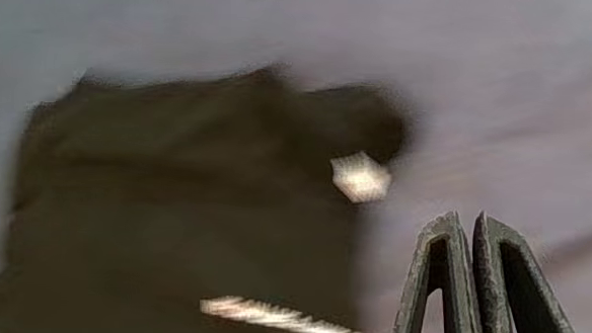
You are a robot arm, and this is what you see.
- What's the z-distance of the point at (407, 120) from the camera? Round it.
- 44 centimetres.
- What's the z-distance of the point at (157, 209) from the camera? Round it.
- 48 centimetres.
- What's the z-distance of the point at (322, 314) from the camera? Round it.
- 41 centimetres.
- What's the z-distance of the point at (297, 170) from the camera? Round it.
- 45 centimetres.
- What's the z-distance of the point at (237, 295) from the camera? Round it.
- 43 centimetres.
